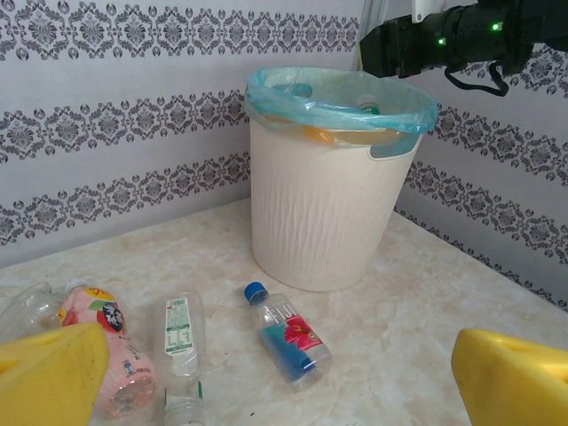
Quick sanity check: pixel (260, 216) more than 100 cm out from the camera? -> No.
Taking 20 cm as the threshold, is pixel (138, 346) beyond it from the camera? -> Yes.
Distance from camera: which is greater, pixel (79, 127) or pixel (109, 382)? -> Pixel (79, 127).
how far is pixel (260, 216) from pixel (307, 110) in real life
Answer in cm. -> 20.2 cm.
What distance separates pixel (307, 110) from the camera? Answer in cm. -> 39.6 cm.
